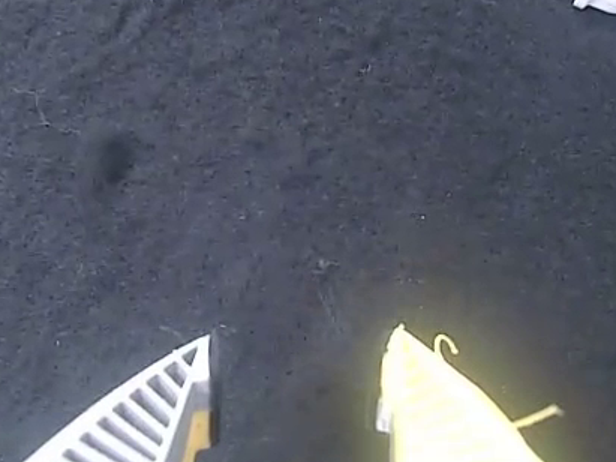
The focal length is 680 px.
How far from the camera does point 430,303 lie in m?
0.20

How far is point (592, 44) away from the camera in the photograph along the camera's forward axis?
0.24m

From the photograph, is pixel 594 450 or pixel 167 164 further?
pixel 167 164

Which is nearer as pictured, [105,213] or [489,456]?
[489,456]

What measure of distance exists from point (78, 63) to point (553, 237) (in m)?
0.16

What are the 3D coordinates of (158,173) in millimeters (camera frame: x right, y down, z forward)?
(-46, -18, 208)

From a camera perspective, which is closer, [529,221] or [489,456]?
[489,456]

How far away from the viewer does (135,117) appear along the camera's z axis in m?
0.22

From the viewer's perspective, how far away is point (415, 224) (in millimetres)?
207

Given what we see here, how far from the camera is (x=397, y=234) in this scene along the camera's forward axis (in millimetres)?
205

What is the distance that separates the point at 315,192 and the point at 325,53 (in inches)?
2.10

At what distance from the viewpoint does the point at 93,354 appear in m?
0.18

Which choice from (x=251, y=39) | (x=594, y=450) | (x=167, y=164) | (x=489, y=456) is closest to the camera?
(x=489, y=456)

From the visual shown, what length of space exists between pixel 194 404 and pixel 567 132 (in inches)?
6.37

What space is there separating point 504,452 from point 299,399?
0.09 m

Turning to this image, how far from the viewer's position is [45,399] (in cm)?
17.7

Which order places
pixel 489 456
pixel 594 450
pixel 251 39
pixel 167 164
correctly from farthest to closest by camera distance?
pixel 251 39, pixel 167 164, pixel 594 450, pixel 489 456

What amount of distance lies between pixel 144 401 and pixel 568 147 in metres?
0.17

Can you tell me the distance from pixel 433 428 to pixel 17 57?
0.608 ft

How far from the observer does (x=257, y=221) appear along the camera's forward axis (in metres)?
0.20

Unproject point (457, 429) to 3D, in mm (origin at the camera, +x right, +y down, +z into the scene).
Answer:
(23, 30, 104)

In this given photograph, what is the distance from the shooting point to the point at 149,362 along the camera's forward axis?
18.2 cm

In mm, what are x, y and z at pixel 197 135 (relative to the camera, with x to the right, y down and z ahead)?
(-35, -30, 215)
